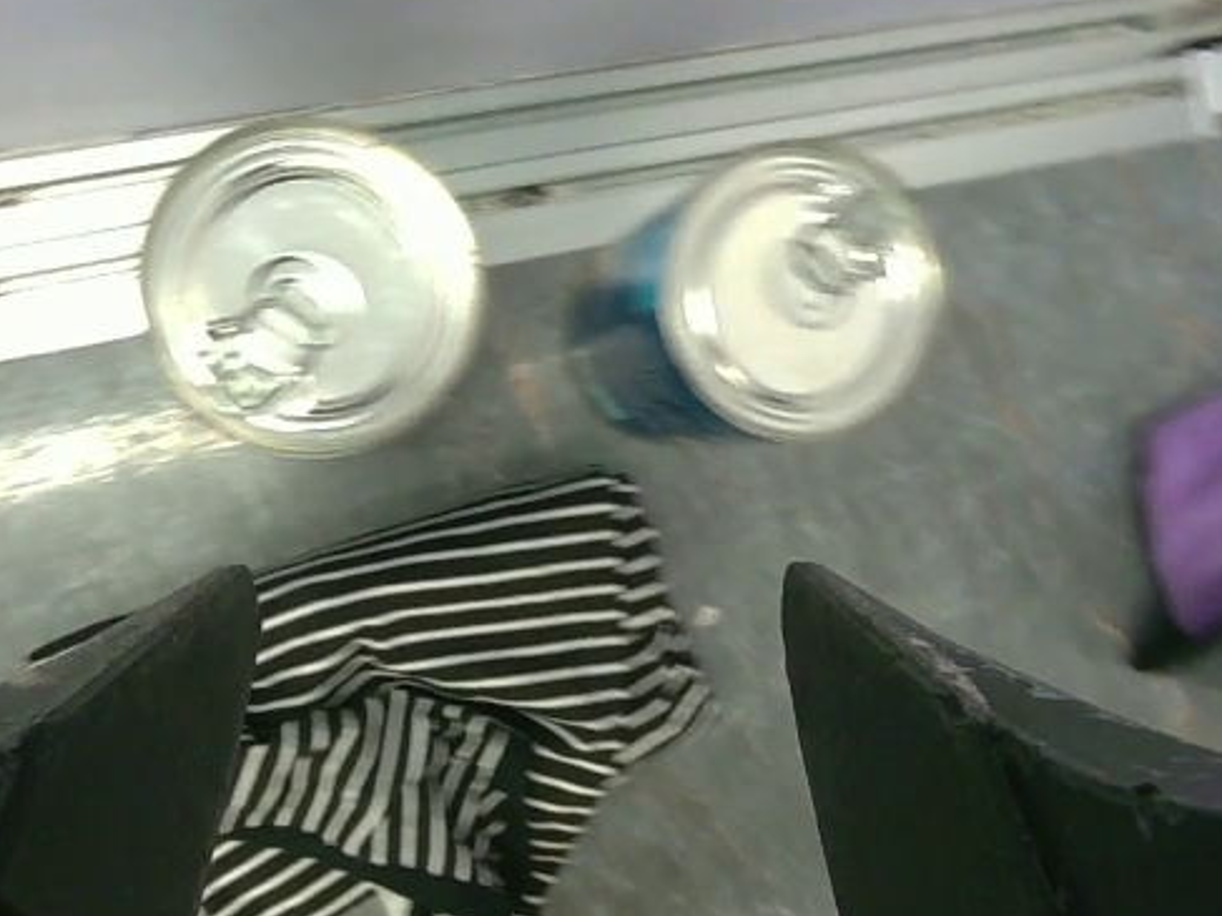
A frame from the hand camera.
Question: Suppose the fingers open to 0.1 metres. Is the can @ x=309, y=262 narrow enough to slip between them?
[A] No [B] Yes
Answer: [B]

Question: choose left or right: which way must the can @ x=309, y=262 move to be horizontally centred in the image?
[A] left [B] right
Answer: [B]

